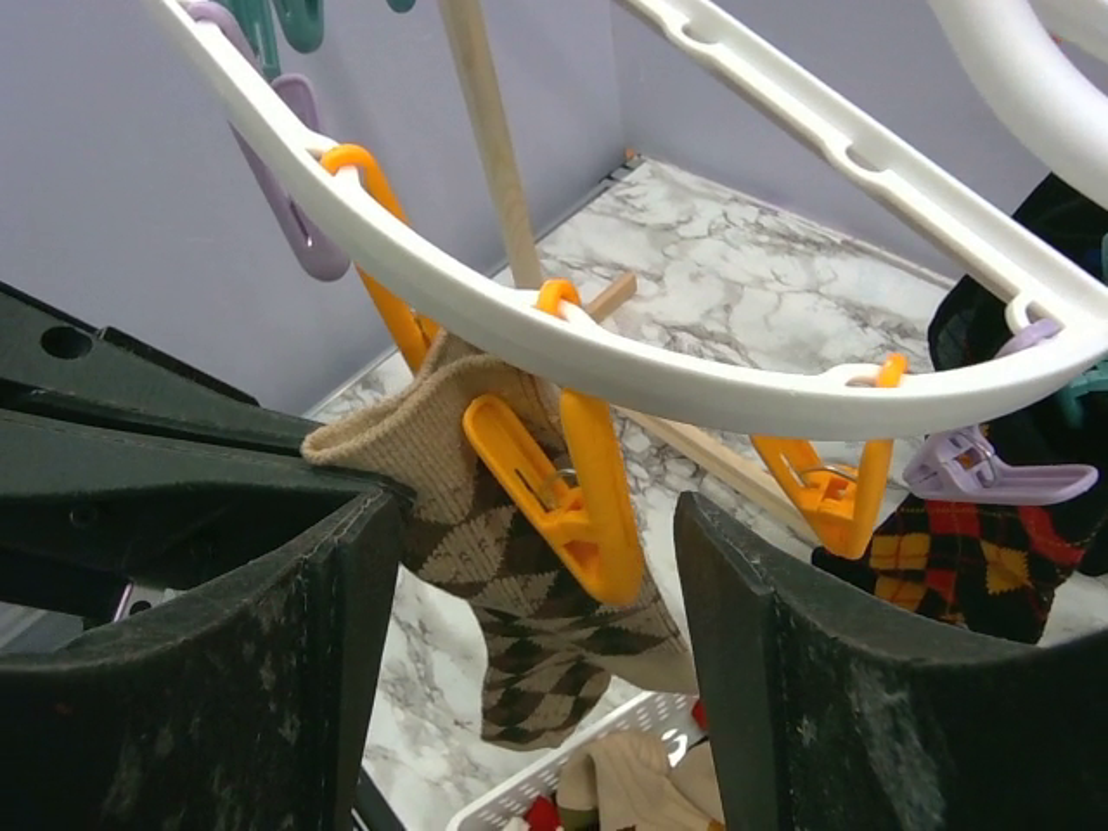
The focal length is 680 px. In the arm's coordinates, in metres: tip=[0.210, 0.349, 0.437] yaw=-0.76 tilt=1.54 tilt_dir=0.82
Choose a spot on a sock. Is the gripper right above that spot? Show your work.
Sock: pixel (556, 641)
Going straight down, the gripper lands at: (539, 527)
Error right in the picture ≈ -0.008 m (measured in the arm's xy plane; from this camera angle, the point appears right of the landing spot)
Error up in the picture ≈ -0.001 m
Picture right, in the arm's axes = (cos(yaw), sin(yaw)) = (cos(-0.76), sin(-0.76)) = (0.725, -0.689)
Picture up, in the arm's axes = (-sin(yaw), cos(yaw)) = (0.689, 0.725)
Move = error right × picture right + error up × picture up = -0.008 × (0.725, -0.689) + (-0.001) × (0.689, 0.725) = (-0.006, 0.005) m
Goal = tip + move = (0.210, 0.349) + (-0.006, 0.005) = (0.204, 0.354) m
Distance to move = √((-0.006)² + 0.005²) = 0.008 m
Lined up (within 0.02 m)? 0.008 < 0.02, so yes
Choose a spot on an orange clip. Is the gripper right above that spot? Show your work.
Orange clip: pixel (586, 518)
Going straight down, the gripper lands at: (539, 527)
Error right in the picture ≈ 0.012 m
Error up in the picture ≈ -0.002 m
Picture right, in the arm's axes = (cos(yaw), sin(yaw)) = (cos(-0.76), sin(-0.76)) = (0.725, -0.689)
Picture up, in the arm's axes = (-sin(yaw), cos(yaw)) = (0.689, 0.725)
Move = error right × picture right + error up × picture up = 0.012 × (0.725, -0.689) + (-0.002) × (0.689, 0.725) = (0.007, -0.010) m
Goal = tip + move = (0.210, 0.349) + (0.007, -0.010) = (0.217, 0.339) m
Distance to move = √(0.007² + (-0.010)²) = 0.012 m
Lined up (within 0.02 m)? 0.012 < 0.02, so yes
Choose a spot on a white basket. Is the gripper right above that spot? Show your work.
White basket: pixel (660, 714)
Going straight down, the gripper lands at: (539, 527)
Error right in the picture ≈ 0.016 m
Error up in the picture ≈ 0.054 m (measured in the arm's xy plane; from this camera angle, the point appears below the landing spot)
Picture right, in the arm's axes = (cos(yaw), sin(yaw)) = (cos(-0.76), sin(-0.76)) = (0.725, -0.689)
Picture up, in the arm's axes = (-sin(yaw), cos(yaw)) = (0.689, 0.725)
Move = error right × picture right + error up × picture up = 0.016 × (0.725, -0.689) + 0.054 × (0.689, 0.725) = (0.049, 0.028) m
Goal = tip + move = (0.210, 0.349) + (0.049, 0.028) = (0.259, 0.377) m
Distance to move = √(0.049² + 0.028²) = 0.056 m
Lined up (within 0.02 m)? 0.056 ≥ 0.02, so no
